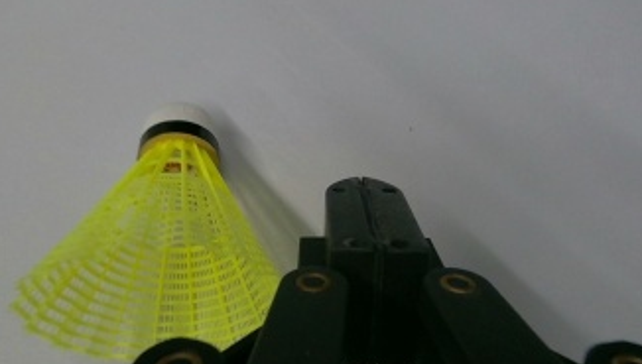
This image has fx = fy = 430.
Where along the depth axis is pixel (123, 256), counting from the camera?
143 millimeters.
quick q: pixel (310, 128) under 300 millimeters from the cam? Answer yes or no.
Yes.
Is pixel (528, 170) nearer to the camera than pixel (152, 87), or the other way round?
Pixel (528, 170).
Can you tell how far pixel (371, 99) is from the camera?
159 millimeters.
